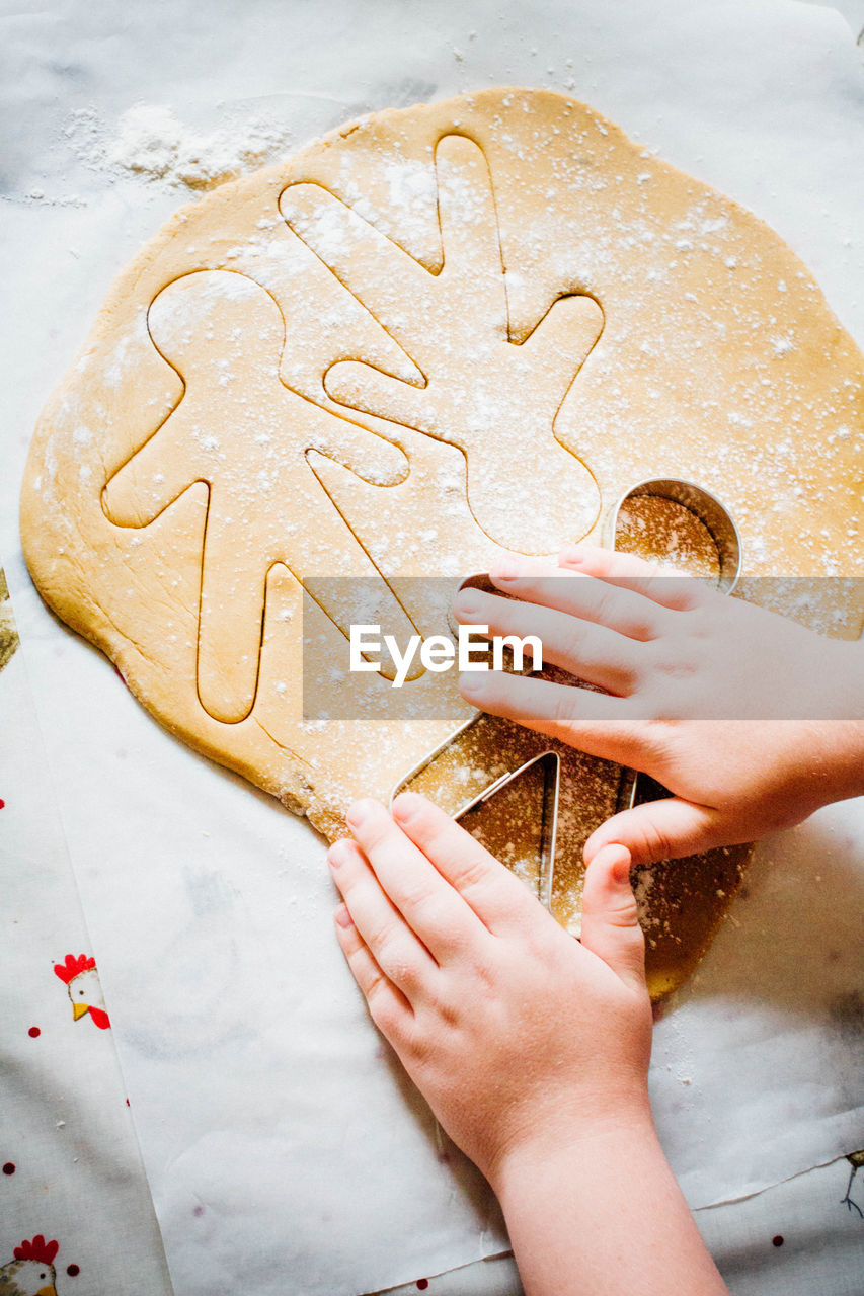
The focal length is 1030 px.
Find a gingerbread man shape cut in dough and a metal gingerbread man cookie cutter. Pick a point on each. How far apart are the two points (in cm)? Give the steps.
Gingerbread man shape cut in dough: at (243, 477), depth ~ 31.8 cm
Metal gingerbread man cookie cutter: at (553, 761), depth ~ 31.4 cm
Difference across the image ~ 12.9 cm
Depth difference = 31.8 - 31.4 = 0.4 cm
Straight-line distance = sqrt(difference across the image**2 + depth difference**2) = sqrt(12.9**2 + 0.4**2) = 12.9 cm
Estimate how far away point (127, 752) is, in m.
0.32
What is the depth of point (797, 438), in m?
0.33
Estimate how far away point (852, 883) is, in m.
0.33
